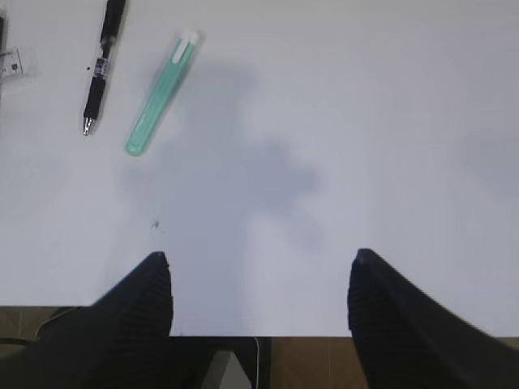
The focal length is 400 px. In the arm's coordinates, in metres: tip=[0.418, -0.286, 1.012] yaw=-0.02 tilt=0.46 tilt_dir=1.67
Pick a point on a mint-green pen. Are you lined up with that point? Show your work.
Mint-green pen: at (165, 88)
Spot straight below the gripper: (267, 216)
Offset right in the image ≈ -0.091 m
Offset up in the image ≈ 0.114 m
Image right, in the arm's axes = (cos(yaw), sin(yaw)) = (cos(-0.02), sin(-0.02)) = (1.000, -0.020)
Image up, in the arm's axes = (-sin(yaw), cos(yaw)) = (0.020, 1.000)
Move = offset right × image right + offset up × image up = -0.091 × (1.000, -0.020) + 0.114 × (0.020, 1.000) = (-0.089, 0.116) m
New position = tip + move = (0.418, -0.286) + (-0.089, 0.116) = (0.329, -0.170) m
Length of the move = √((-0.089)² + 0.116²) = 0.146 m
Lined up (within 0.02 m)? 0.146 ≥ 0.02, so no
